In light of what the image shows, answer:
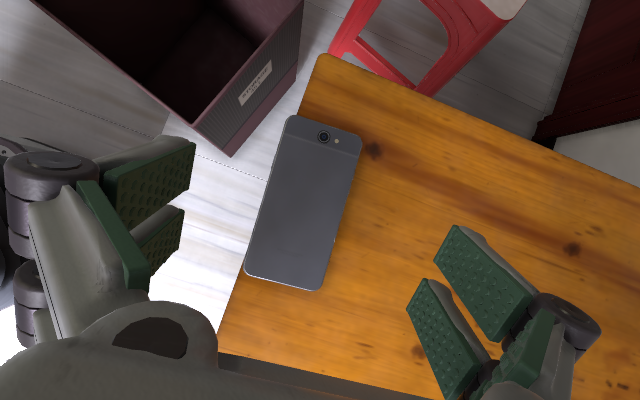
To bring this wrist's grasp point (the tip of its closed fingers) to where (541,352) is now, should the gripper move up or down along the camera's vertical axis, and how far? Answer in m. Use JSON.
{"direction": "down", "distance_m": 0.016}

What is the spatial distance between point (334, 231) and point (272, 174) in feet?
0.261

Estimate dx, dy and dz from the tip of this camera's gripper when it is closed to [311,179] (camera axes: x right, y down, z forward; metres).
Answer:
(-0.005, -0.035, 0.142)

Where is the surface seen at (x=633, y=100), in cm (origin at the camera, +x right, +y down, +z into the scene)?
(84.9, -27.0, 77.4)

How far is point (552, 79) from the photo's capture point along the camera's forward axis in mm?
1080

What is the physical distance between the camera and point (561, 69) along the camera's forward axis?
1.085m

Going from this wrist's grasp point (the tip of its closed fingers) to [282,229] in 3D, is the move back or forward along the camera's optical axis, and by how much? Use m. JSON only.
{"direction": "forward", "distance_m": 0.139}

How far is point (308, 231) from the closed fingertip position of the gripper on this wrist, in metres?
0.143

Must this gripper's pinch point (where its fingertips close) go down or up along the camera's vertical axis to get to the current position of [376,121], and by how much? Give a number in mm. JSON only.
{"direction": "up", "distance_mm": 95}

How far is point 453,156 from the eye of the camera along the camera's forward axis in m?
0.297

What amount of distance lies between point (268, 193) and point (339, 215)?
0.230 feet

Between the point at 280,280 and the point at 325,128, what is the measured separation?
149 millimetres

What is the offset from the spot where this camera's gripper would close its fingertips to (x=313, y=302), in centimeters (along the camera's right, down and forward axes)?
(-0.4, 8.4, 15.0)

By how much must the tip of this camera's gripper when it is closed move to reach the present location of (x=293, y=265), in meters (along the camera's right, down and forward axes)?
(-0.022, 0.045, 0.140)

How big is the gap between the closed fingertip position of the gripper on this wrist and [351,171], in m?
0.157

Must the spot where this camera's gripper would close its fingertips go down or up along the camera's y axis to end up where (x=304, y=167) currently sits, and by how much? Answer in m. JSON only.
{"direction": "up", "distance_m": 0.047}

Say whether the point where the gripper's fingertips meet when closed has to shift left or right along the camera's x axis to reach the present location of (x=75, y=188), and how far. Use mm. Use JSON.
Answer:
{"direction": "left", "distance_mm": 51}

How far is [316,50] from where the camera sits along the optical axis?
964mm

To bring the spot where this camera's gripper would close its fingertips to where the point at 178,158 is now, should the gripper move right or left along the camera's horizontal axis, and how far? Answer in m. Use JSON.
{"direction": "left", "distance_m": 0.047}

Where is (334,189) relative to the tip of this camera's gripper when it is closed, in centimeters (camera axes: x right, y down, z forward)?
(1.7, -2.6, 14.5)
